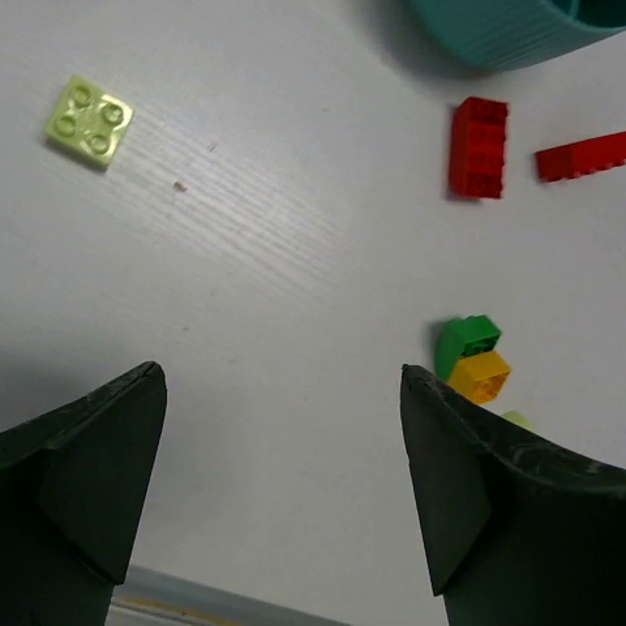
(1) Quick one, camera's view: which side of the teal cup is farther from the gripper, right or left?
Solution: Right
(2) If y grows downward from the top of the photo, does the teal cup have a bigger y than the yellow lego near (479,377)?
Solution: No
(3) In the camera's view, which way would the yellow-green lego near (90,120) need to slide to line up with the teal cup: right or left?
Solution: Right
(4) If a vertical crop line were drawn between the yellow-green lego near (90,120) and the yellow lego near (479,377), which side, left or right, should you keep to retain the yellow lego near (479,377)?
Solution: Right
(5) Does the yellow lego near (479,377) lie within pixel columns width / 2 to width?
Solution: Yes
